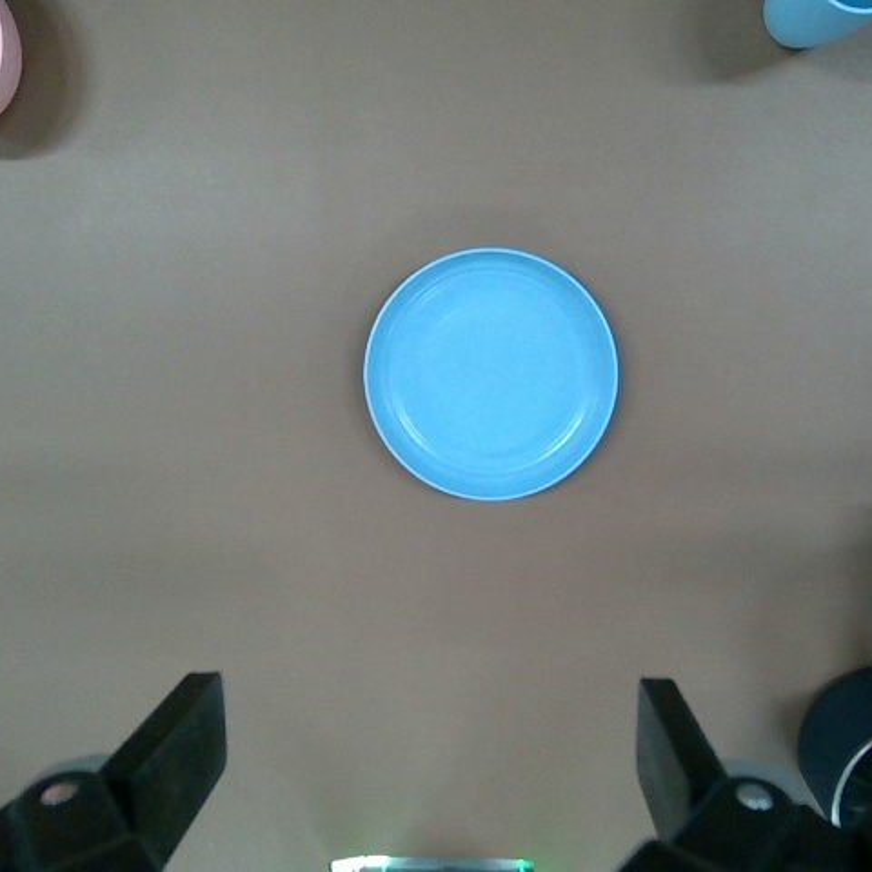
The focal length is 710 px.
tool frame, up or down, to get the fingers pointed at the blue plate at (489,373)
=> up
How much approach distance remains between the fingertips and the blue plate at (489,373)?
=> about 16.1 inches
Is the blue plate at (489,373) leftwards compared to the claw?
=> no
